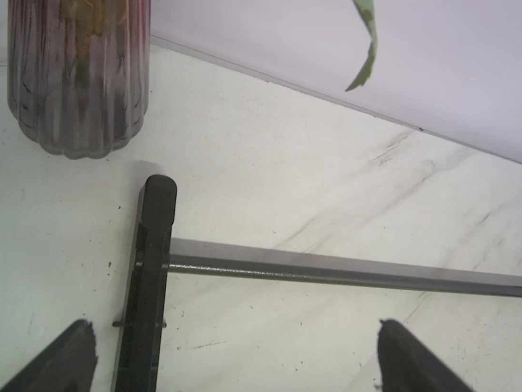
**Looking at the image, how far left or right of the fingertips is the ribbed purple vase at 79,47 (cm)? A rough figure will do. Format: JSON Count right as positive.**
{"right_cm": -9}

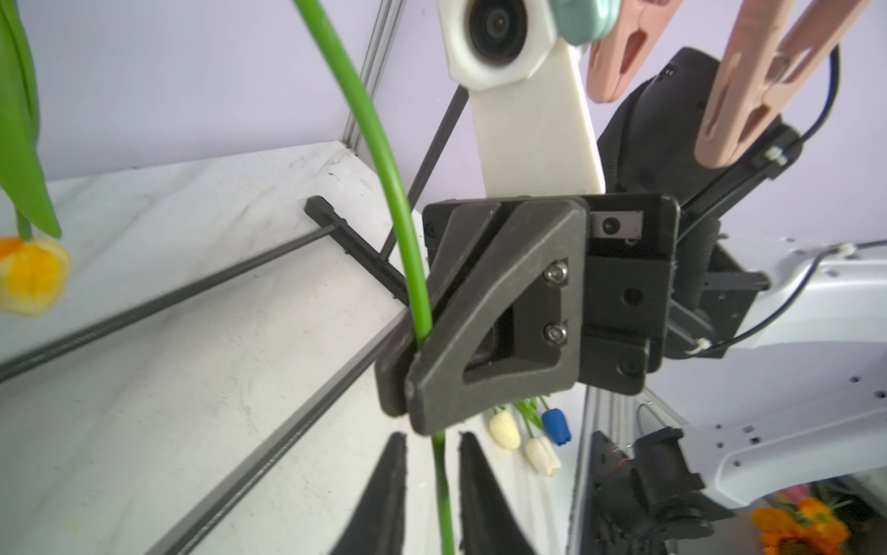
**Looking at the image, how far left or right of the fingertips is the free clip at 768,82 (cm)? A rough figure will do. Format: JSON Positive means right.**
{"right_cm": 12}

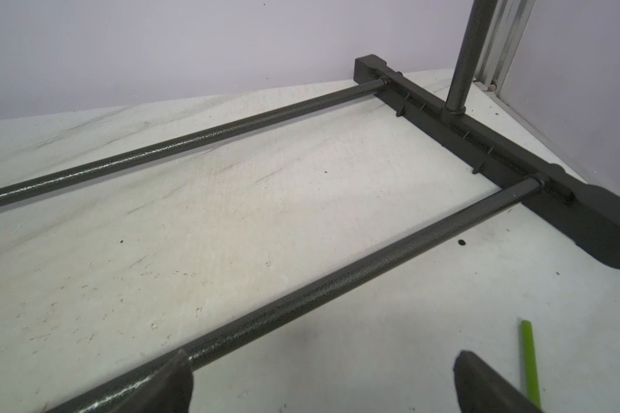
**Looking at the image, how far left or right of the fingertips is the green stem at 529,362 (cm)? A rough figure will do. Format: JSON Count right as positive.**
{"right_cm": 10}

